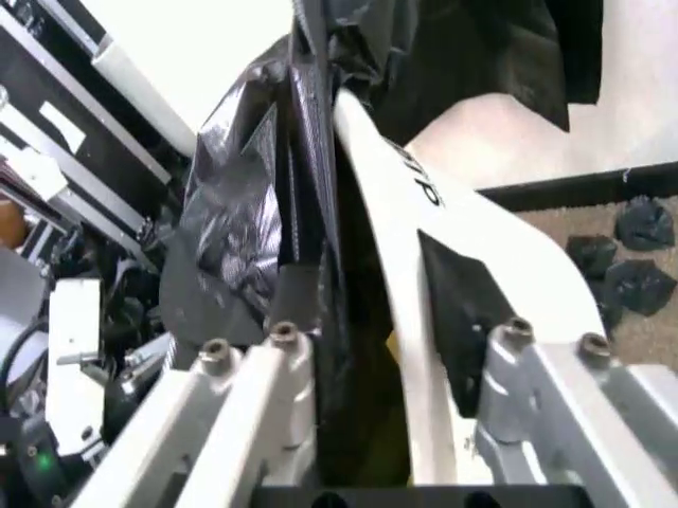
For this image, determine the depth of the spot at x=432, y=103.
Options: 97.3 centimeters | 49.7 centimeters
49.7 centimeters
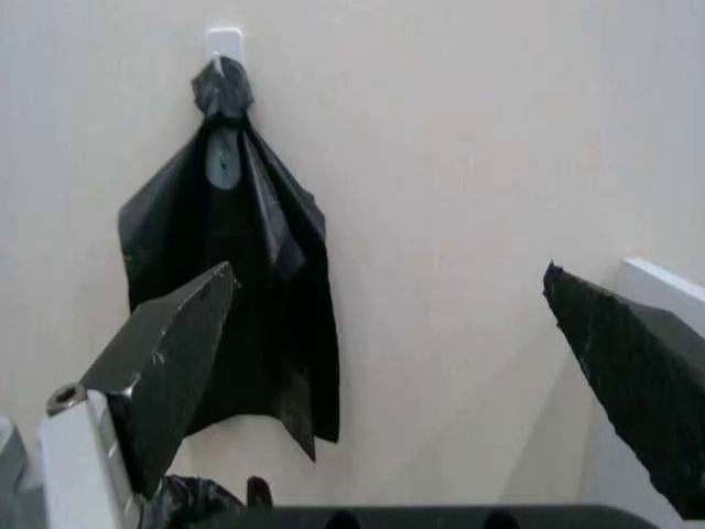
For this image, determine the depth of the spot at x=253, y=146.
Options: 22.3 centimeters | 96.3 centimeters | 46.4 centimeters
46.4 centimeters
